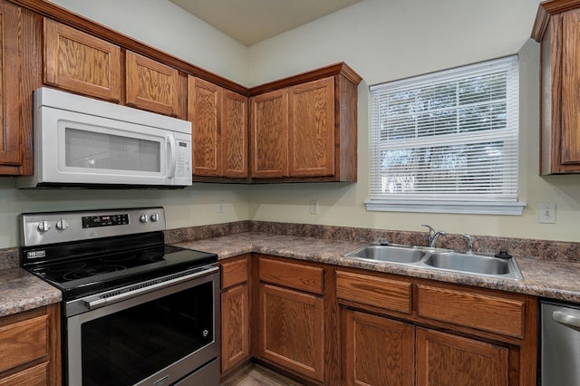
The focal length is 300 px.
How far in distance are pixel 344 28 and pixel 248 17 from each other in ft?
2.76

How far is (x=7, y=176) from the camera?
1.48 m

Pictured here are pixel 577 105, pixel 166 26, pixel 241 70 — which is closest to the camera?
pixel 577 105

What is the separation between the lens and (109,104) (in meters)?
1.65

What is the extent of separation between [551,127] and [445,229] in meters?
0.85

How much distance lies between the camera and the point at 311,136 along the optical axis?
2.32 metres

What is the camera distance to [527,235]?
1838 mm

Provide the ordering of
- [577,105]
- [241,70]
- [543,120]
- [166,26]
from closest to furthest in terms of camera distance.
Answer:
[577,105], [543,120], [166,26], [241,70]

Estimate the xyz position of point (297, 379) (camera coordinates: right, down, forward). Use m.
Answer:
(0.05, 1.31, 2.12)

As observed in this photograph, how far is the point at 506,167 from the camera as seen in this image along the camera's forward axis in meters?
1.92

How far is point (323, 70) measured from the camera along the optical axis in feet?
7.34

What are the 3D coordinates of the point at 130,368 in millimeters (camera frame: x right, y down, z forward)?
(-767, 846, 1453)

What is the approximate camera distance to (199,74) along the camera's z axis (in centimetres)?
222

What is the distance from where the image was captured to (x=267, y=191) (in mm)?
2992

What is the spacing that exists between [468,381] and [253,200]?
7.29 ft

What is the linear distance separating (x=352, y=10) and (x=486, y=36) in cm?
105

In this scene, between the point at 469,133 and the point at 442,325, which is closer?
the point at 442,325

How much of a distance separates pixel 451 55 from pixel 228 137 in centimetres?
174

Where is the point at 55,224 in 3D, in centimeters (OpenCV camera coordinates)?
(-132, 18, 169)

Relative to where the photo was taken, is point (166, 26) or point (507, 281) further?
point (166, 26)

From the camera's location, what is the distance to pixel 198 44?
8.67 ft

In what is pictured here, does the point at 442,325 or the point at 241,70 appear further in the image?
the point at 241,70

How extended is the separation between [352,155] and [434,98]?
71 cm
